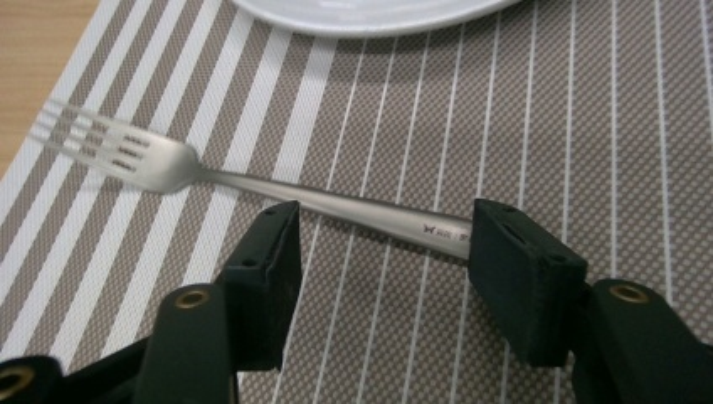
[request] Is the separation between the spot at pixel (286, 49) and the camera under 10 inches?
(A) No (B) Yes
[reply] B
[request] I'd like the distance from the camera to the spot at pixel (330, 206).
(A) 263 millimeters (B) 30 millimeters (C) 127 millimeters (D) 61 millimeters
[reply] C
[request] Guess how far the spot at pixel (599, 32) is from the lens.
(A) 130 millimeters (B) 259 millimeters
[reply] A
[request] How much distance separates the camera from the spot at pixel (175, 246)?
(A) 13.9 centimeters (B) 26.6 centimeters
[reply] A
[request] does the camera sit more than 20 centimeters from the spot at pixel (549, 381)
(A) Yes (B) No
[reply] B
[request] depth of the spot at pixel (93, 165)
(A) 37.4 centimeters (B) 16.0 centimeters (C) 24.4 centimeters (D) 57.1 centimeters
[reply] B
